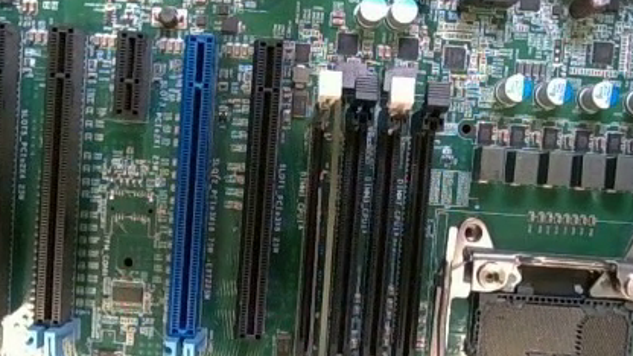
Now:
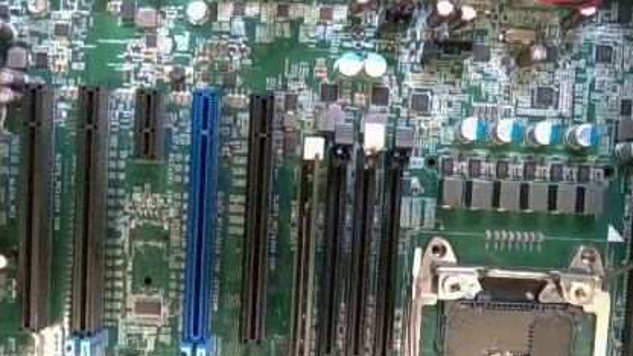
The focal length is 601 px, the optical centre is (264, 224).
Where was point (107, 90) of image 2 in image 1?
[83, 34]
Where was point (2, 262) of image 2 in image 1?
out of view
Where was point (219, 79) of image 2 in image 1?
[218, 25]
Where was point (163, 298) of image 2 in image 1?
[146, 284]
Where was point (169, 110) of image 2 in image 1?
[157, 60]
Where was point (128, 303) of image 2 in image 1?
[104, 288]
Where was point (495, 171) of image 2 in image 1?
[541, 140]
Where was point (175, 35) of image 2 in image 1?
out of view
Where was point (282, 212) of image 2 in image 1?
[288, 184]
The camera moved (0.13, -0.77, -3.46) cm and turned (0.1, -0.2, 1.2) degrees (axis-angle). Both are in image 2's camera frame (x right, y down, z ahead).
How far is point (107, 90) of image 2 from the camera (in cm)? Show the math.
Same point in image 1: (83, 34)
Lens distortion: small
Corrected for the turn = (83, 34) rotated by (-0.1, 0.2, -1.2) degrees = (81, 39)
Parallax in y = 39 - 90 = -51 px
Pixels from centre = 39 - 224 = -185 px
Depth = (focal length * move down - pixels from centre * move ahead) / parallax = (601 * (-0.77) - (-185) * (-3.46)) / (-51) = (-462.77 - 640.1) / (-51) = -1102.87 / (-51) = 21.6 cm
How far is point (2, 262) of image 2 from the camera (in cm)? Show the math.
Same point in image 1: out of view, so can't triangulate
Estimated depth ~ 20.9 cm
